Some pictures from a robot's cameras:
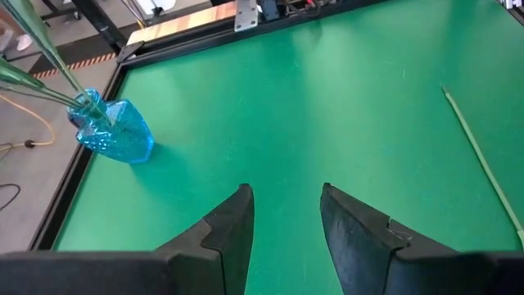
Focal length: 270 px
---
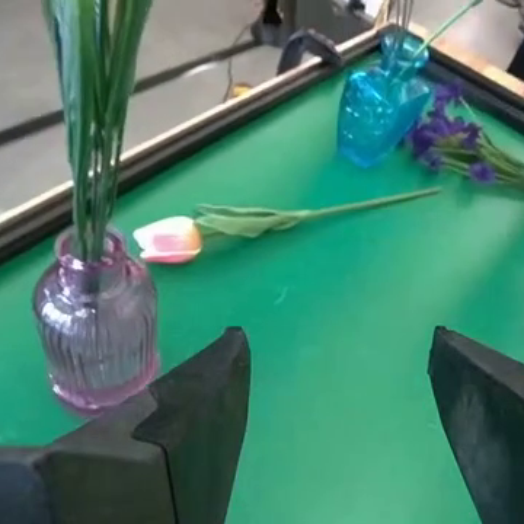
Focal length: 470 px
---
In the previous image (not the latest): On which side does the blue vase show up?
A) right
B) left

B) left

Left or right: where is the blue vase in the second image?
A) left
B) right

B) right

